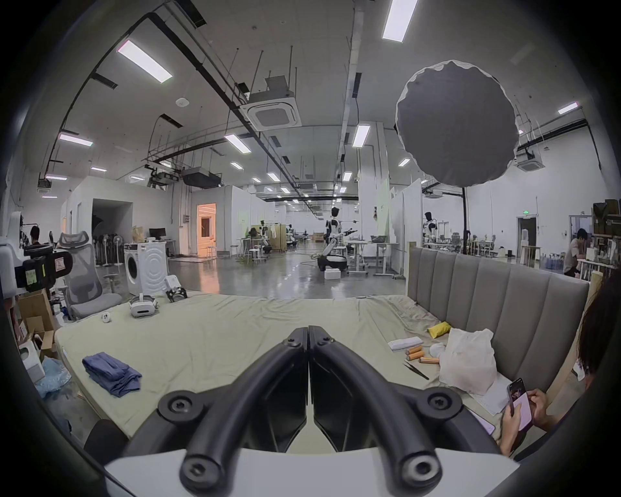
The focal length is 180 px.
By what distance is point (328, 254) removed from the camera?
14.812 feet

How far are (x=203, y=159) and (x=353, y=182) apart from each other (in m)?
6.593

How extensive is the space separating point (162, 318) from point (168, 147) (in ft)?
28.152

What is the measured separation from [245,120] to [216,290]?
152.72 inches

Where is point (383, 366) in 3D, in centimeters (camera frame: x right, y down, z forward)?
(24.8, 40.4, 51.9)

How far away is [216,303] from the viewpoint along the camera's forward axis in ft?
3.595

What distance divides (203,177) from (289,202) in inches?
150.53

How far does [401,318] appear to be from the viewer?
83.7cm

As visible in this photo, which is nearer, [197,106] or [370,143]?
[197,106]

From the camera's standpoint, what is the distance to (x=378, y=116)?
5.138m

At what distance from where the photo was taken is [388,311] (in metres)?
0.948

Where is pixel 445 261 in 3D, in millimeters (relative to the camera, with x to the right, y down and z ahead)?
(658, 60, 746)

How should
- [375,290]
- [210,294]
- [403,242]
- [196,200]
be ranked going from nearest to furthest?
1. [210,294]
2. [375,290]
3. [403,242]
4. [196,200]

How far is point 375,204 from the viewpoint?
5.948 metres

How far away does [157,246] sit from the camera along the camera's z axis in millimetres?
2265

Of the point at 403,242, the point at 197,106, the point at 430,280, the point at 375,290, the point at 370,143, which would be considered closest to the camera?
the point at 430,280

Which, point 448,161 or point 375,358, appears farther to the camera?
point 448,161

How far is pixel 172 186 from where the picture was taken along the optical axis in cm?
627.1

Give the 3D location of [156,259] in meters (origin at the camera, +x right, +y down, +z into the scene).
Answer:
(-2.430, 0.158, 2.225)

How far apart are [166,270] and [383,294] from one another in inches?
138.84

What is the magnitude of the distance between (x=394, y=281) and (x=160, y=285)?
13.699 ft

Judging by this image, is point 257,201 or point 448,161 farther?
point 257,201

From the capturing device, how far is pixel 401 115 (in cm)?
83.2
